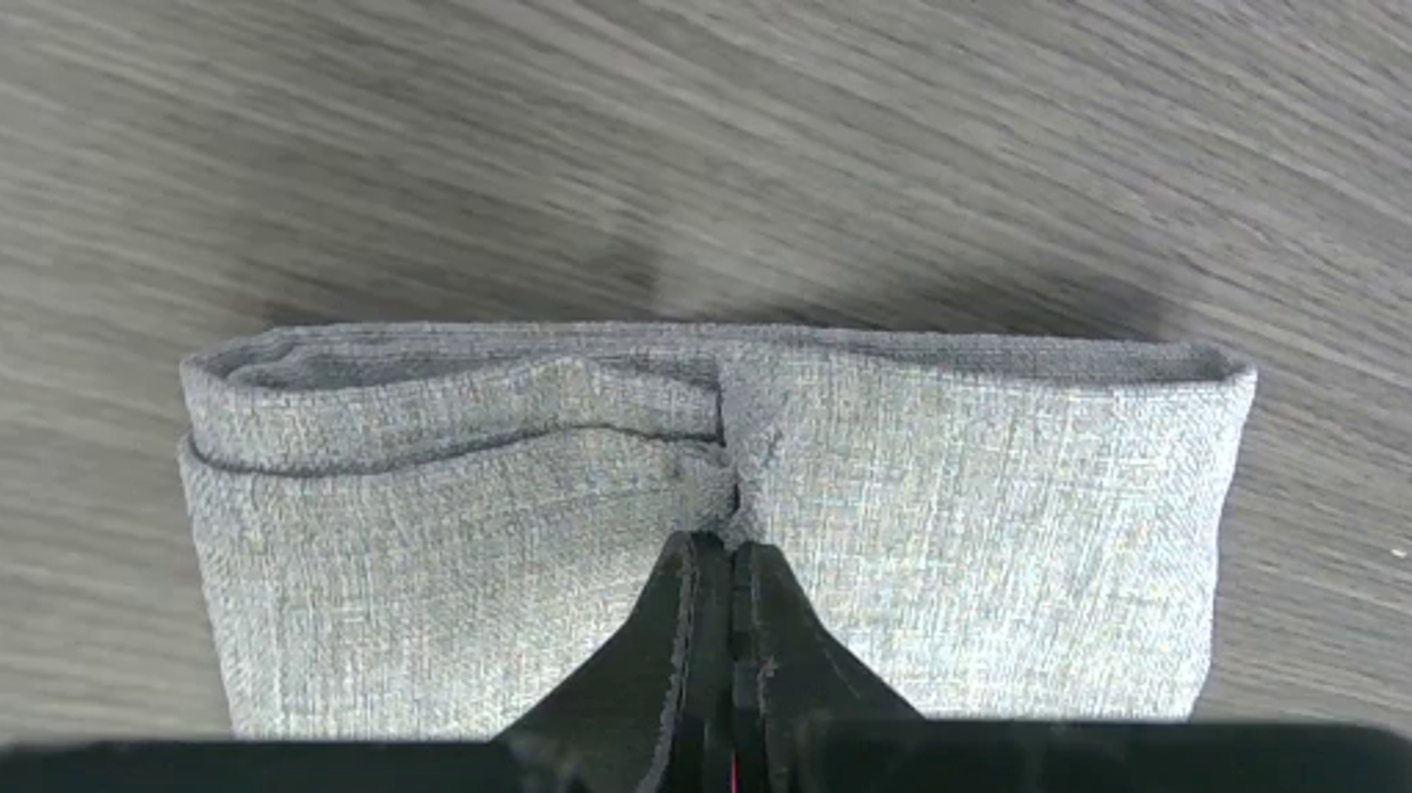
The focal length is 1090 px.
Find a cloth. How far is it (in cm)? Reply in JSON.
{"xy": [437, 507], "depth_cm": 15.2}
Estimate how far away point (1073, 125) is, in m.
0.170
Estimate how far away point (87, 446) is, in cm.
15.3
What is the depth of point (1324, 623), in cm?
22.9
